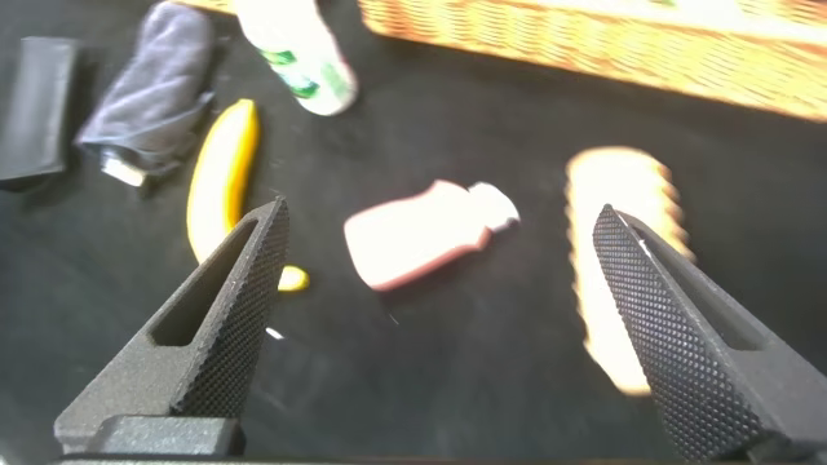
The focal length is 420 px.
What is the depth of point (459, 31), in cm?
34.0
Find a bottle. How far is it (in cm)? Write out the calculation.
Pixel: (408, 234)
Endpoints: (353, 259), (505, 197)
Size in the image = √((505 - 353)² + (259 - 197)²) = 164 px
Physical size ≈ 11.3 cm
Distance from the camera = focal length × physical size / size in the image = 420 × 11.3 / 164 = 28.9 cm
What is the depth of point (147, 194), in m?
0.40
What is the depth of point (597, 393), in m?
0.25
